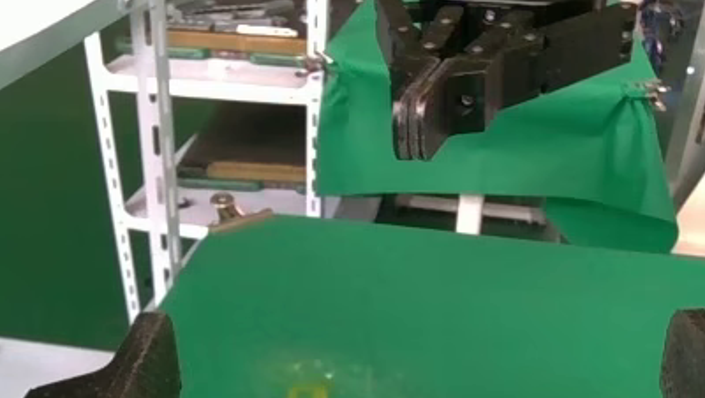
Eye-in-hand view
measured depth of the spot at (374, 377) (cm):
57.5
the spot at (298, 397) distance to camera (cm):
55.2
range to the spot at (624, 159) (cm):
120.0
